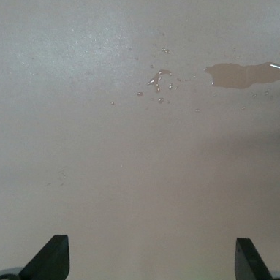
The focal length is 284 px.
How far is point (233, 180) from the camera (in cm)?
60.7
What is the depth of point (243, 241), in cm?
14.4
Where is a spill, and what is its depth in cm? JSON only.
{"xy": [256, 75], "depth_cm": 54.7}
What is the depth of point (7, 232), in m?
0.653
